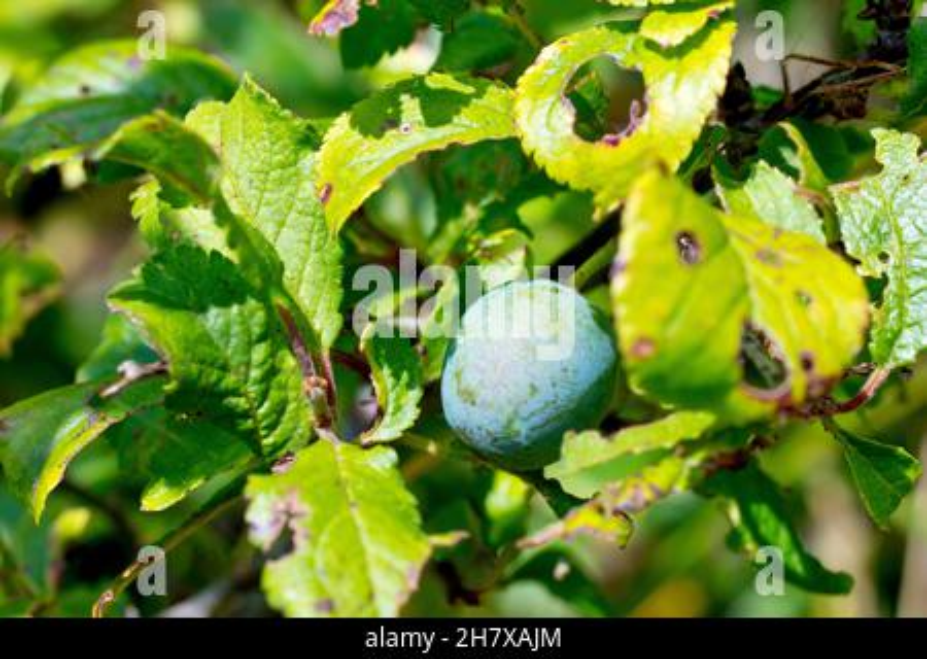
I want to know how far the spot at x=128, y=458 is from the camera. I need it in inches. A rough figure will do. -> 16
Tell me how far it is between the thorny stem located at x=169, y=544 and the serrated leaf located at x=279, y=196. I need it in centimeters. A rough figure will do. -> 6
